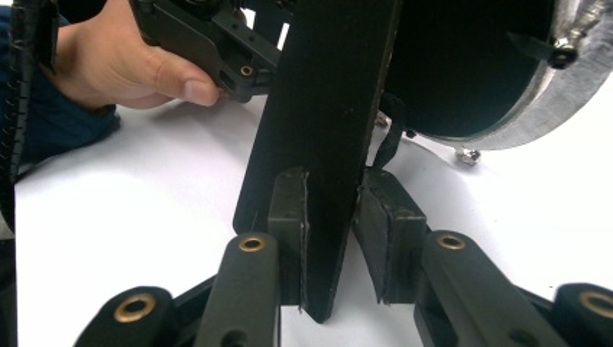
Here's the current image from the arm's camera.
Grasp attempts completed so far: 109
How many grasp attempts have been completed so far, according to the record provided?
109 grasp attempts
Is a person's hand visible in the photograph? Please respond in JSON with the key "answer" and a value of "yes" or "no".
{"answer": "yes"}
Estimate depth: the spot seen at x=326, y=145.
That's 98 millimeters.
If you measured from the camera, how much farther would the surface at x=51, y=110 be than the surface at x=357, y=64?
126 millimeters farther.
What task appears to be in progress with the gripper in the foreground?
Gripping a flat black piece
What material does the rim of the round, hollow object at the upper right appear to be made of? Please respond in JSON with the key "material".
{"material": "metal"}
